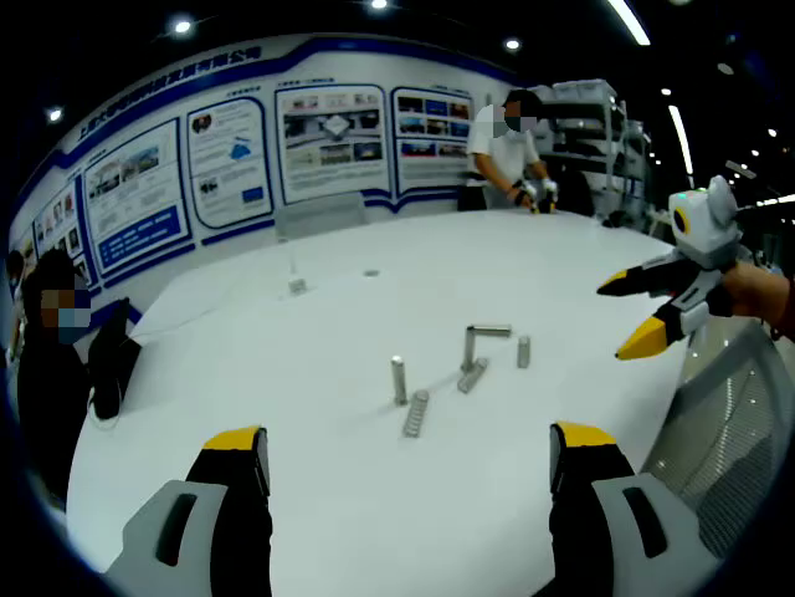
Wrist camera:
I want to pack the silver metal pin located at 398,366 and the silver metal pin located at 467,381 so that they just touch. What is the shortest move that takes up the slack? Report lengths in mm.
58 mm.

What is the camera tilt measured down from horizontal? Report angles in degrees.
27 deg.

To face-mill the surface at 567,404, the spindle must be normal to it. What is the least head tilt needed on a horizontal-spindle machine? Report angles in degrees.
90 deg.

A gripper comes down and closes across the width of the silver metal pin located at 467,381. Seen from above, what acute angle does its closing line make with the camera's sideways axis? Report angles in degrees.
42 deg.

